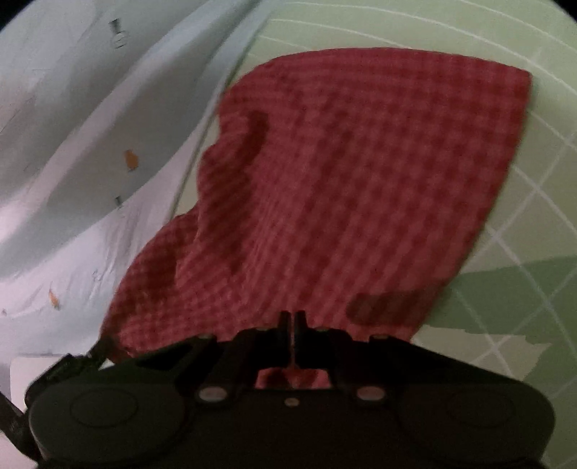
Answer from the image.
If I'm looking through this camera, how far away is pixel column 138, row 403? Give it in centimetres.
4.5
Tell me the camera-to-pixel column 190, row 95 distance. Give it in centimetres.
39.6
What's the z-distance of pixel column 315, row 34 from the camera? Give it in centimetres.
23.6
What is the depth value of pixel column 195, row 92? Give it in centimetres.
39.7
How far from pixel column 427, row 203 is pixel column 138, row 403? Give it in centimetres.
16.1
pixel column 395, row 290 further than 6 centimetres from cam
yes
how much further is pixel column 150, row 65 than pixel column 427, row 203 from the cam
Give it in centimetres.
17.3
